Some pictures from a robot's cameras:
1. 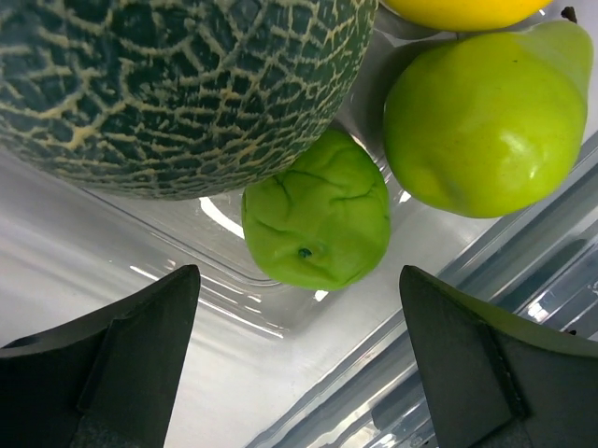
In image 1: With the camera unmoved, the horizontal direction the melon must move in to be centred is right.
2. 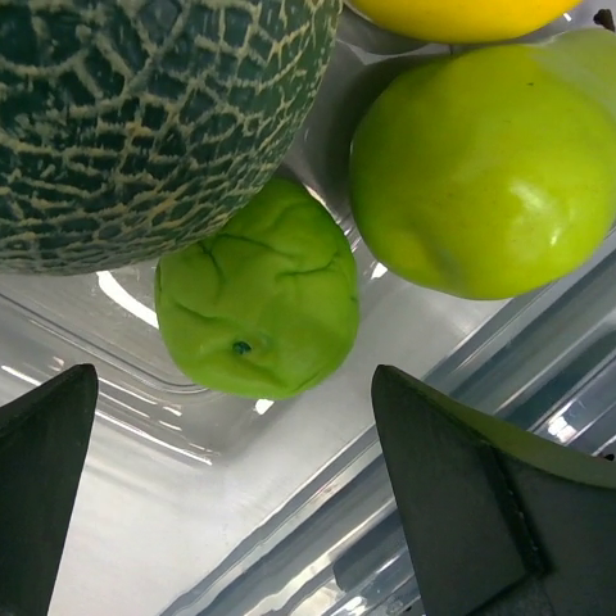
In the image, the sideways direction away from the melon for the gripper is right.
